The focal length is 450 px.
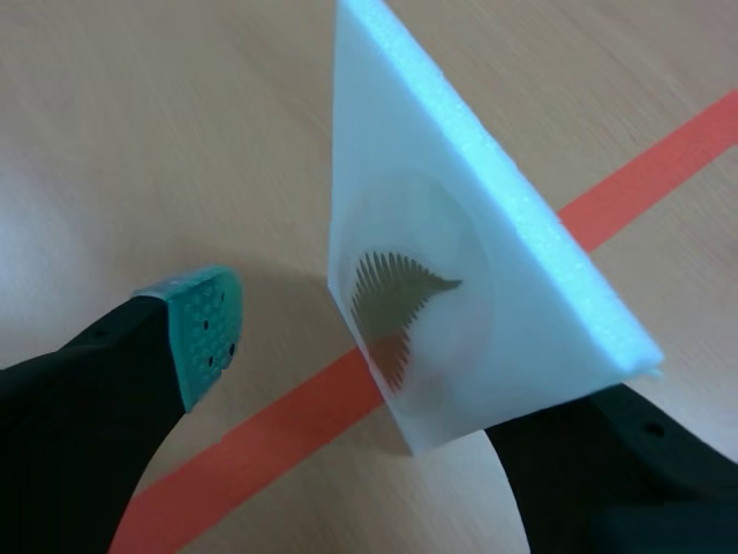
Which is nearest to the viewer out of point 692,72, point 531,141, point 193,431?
point 193,431

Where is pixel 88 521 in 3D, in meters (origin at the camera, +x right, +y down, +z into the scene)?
(-0.055, 0.047, 0.085)

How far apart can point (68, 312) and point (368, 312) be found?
109 mm

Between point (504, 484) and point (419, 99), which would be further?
point (504, 484)

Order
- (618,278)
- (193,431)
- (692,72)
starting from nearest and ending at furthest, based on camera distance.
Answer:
1. (193,431)
2. (618,278)
3. (692,72)

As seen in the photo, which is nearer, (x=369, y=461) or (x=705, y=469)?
(x=705, y=469)

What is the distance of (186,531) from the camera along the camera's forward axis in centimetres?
13.3

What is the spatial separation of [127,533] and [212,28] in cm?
21.0

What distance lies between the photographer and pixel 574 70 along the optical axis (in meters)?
0.219

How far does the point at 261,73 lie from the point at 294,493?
0.570ft

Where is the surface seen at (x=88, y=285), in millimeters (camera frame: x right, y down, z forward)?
(-103, 4, 159)

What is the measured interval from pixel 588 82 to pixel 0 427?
247mm

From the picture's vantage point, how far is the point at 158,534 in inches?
5.20

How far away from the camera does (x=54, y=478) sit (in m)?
0.075

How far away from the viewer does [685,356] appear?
0.548ft

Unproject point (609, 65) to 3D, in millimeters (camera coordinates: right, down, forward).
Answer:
(116, -104, 222)

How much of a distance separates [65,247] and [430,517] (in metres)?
0.159

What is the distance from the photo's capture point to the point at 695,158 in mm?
203

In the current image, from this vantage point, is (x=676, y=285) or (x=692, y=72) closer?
(x=676, y=285)

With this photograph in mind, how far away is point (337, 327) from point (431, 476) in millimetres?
58

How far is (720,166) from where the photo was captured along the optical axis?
20.3cm

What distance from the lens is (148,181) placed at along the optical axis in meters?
0.178

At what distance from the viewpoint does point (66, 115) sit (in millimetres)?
187
